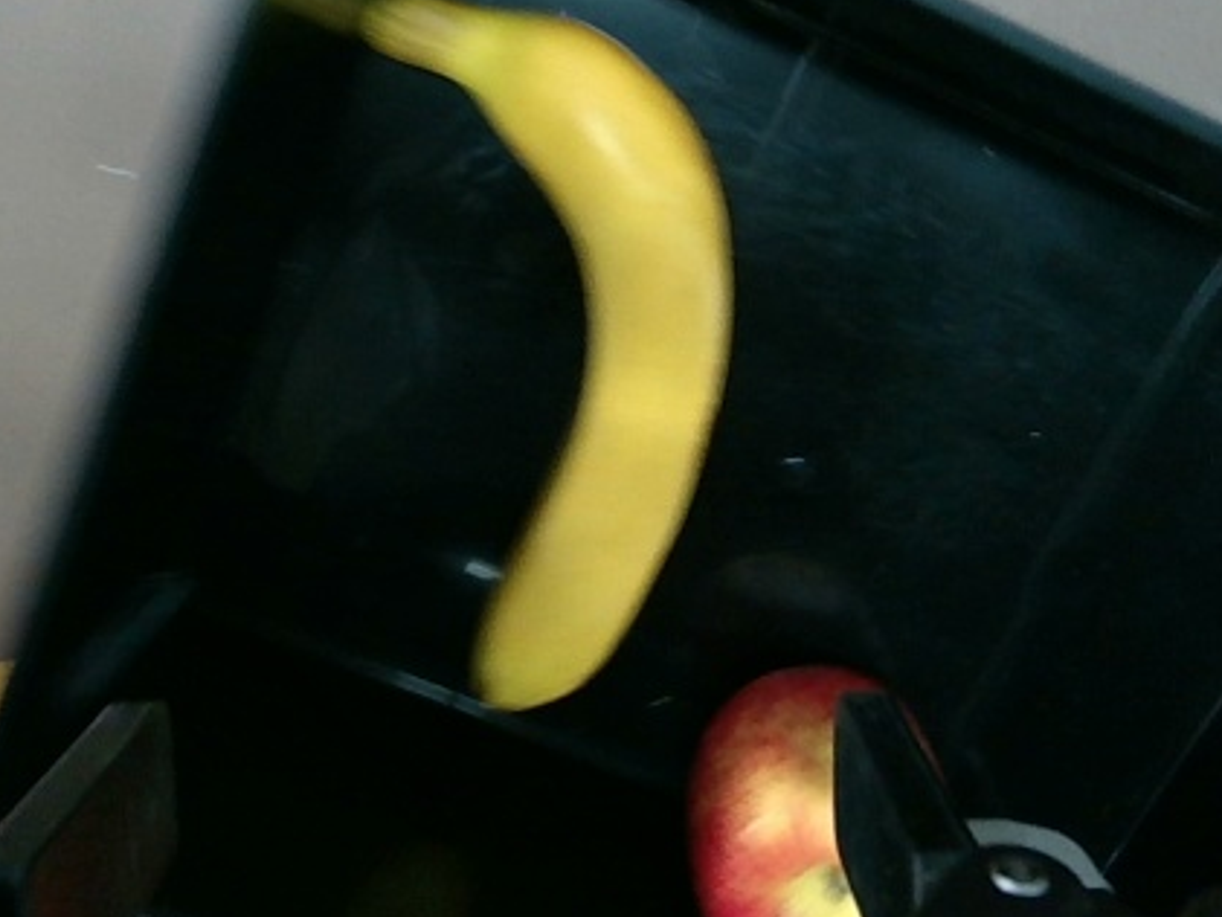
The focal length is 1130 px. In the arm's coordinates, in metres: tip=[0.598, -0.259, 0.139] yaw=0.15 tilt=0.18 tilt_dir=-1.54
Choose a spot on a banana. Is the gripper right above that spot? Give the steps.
Banana: pixel (619, 372)
Where the gripper would land: (555, 371)
Offset right in the picture ~ 0.018 m
Offset up in the picture ~ 0.012 m
Picture right, in the arm's axes = (cos(yaw), sin(yaw)) = (cos(0.15), sin(0.15)) = (0.989, 0.149)
Picture up, in the arm's axes = (-sin(yaw), cos(yaw)) = (-0.149, 0.989)
Move = offset right * picture right + offset up * picture up = 0.018 * (0.989, 0.149) + 0.012 * (-0.149, 0.989) = (0.016, 0.015) m
Goal = tip + move = (0.598, -0.259) + (0.016, 0.015) = (0.614, -0.244) m
Length of the move = sqrt(0.016**2 + 0.015**2) = 0.022 m
Lined up (within 0.02 m)? 0.022 >= 0.02, so no
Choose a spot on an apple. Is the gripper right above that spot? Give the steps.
Apple: pixel (764, 819)
Where the gripper would land: (555, 371)
Offset right in the picture ~ 0.053 m
Offset up in the picture ~ -0.100 m
Picture right, in the arm's axes = (cos(yaw), sin(yaw)) = (cos(0.15), sin(0.15)) = (0.989, 0.149)
Picture up, in the arm's axes = (-sin(yaw), cos(yaw)) = (-0.149, 0.989)
Move = offset right * picture right + offset up * picture up = 0.053 * (0.989, 0.149) + (-0.100) * (-0.149, 0.989) = (0.067, -0.091) m
Goal = tip + move = (0.598, -0.259) + (0.067, -0.091) = (0.665, -0.350) m
Length of the move = sqrt(0.067**2 + (-0.091)**2) = 0.113 m
Lined up (within 0.02 m)? 0.113 >= 0.02, so no
